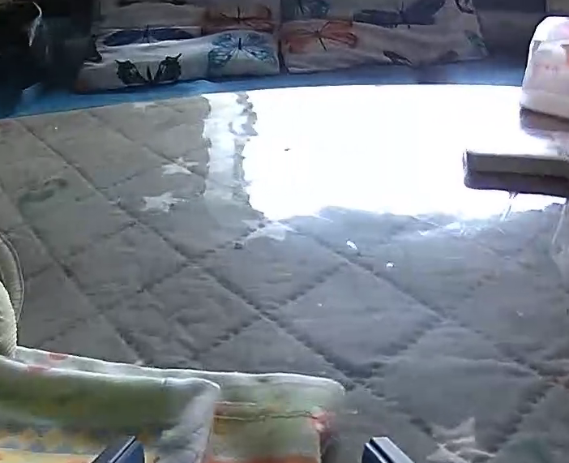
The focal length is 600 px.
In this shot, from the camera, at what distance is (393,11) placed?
169.3cm

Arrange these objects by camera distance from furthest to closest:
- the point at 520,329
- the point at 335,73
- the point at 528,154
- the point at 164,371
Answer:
the point at 335,73 → the point at 528,154 → the point at 520,329 → the point at 164,371

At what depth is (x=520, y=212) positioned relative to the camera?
1.033 ft

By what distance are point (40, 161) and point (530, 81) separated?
378 millimetres

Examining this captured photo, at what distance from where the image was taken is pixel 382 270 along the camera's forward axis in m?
0.276

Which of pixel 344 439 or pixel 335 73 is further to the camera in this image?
pixel 335 73

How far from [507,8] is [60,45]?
1383 millimetres

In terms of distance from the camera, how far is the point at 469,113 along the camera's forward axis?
1.452ft

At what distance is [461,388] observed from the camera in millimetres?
209

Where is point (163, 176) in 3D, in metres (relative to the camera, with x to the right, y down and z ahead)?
(-0.077, -0.036, 0.381)

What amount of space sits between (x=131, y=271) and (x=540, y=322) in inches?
7.55

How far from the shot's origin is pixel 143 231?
321 millimetres

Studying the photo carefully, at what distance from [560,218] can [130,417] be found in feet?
0.804

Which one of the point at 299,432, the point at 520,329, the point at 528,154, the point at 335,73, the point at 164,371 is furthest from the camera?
the point at 335,73

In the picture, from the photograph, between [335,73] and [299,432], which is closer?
[299,432]

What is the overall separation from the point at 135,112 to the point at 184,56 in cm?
121.8

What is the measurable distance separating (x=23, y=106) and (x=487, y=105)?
4.797 feet

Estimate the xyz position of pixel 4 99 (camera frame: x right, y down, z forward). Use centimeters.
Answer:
(-75.0, -37.7, 149.6)

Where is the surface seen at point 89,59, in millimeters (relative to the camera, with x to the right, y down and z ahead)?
(-579, -532, 1718)

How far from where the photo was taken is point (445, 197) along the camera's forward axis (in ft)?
1.085

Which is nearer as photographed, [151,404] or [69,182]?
[151,404]

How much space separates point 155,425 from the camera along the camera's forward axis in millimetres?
182

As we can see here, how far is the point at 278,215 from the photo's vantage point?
1.071 feet
